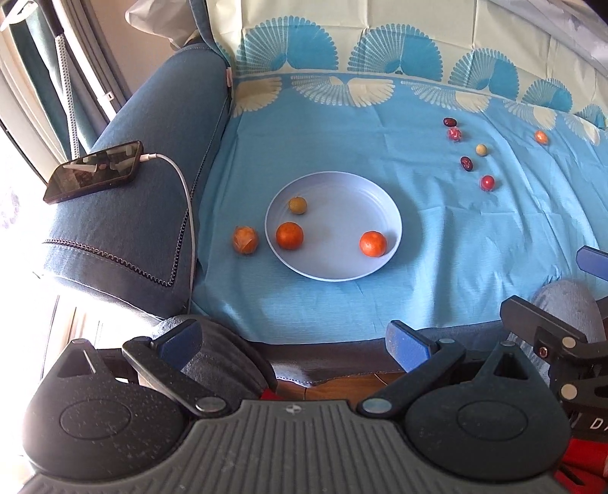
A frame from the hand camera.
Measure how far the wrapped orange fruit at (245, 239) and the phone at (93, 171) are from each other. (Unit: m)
0.238 meters
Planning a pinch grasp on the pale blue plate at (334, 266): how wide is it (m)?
0.198 meters
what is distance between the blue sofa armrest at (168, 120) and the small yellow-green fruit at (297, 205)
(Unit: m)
0.259 meters
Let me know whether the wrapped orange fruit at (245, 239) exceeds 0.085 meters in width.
nope
